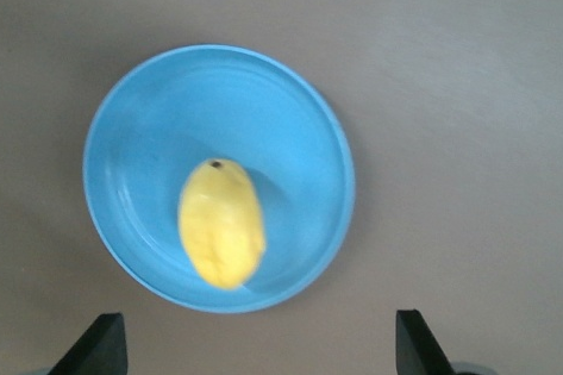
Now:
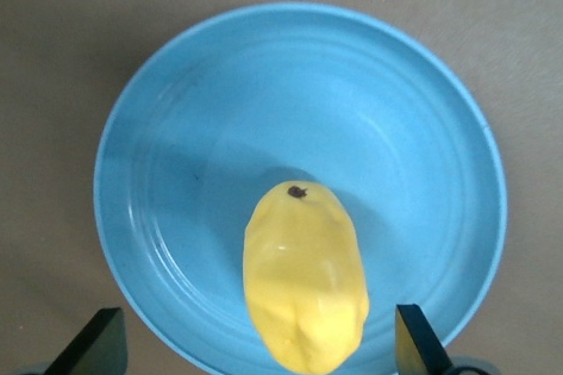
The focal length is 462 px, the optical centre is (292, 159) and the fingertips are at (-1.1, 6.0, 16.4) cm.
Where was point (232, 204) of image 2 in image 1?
[179, 177]
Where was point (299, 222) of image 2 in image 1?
[216, 182]
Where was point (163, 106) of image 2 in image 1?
[134, 108]
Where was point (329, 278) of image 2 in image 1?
[232, 217]
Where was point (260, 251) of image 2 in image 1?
[190, 201]
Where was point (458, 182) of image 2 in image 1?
[325, 163]
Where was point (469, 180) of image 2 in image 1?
[331, 161]
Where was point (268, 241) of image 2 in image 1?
[195, 193]
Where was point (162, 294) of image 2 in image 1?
[127, 240]
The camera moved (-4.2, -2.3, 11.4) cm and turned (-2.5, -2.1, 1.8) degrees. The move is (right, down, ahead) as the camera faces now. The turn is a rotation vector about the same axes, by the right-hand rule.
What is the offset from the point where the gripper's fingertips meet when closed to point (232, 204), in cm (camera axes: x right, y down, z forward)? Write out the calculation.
Same point in image 1: (179, 177)
Lens distortion: small
Without the rotation = (179, 177) rotated by (2.5, 2.1, -1.8) degrees = (197, 160)
Parallax in y = 160 - 204 = -44 px
Pixels from centre = 160 - 159 = 1 px
Depth = (focal length · move down - pixels from centre · move ahead) / parallax = (462 · (-2.3) - 1 · 11.4) / (-44) = (-1062.6 - 11.4) / (-44) = -1074 / (-44) = 24.4 cm
Right of the camera = (x - centre x) · depth / focal length = (232 - 292) · 24.4 / 462 = -3.2 cm
Down from the camera = (y - centre y) · depth / focal length = (204 - 159) · 24.4 / 462 = 2.4 cm
Offset = (right, down, depth) - fingertips = (-3.2, 2.4, 24.4) - (-1.1, 6.0, 16.4) = (-2.1, -3.6, 8.0) cm
Would closing now pinch that exact spot? no
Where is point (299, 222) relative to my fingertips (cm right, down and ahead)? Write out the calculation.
Same point in image 1: (216, 182)
Lens distortion: small
Without the rotation = (216, 182) rotated by (2.5, 2.1, -1.8) degrees = (234, 164)
Parallax in x = 234 - 299 = -65 px
Pixels from centre = 234 - 292 = -58 px
Depth = (focal length · move right - pixels from centre · move ahead) / parallax = (462 · (-4.2) - (-58) · 11.4) / (-65) = (-1940.4 - (-661.2)) / (-65) = -1279.2 / (-65) = 19.7 cm
Right of the camera = (x - centre x) · depth / focal length = (299 - 292) · 19.7 / 462 = 0.3 cm
Down from the camera = (y - centre y) · depth / focal length = (222 - 159) · 19.7 / 462 = 2.7 cm
Offset = (right, down, depth) - fingertips = (0.3, 2.7, 19.7) - (-1.1, 6.0, 16.4) = (1.4, -3.3, 3.3) cm
Would closing now pinch that exact spot? no
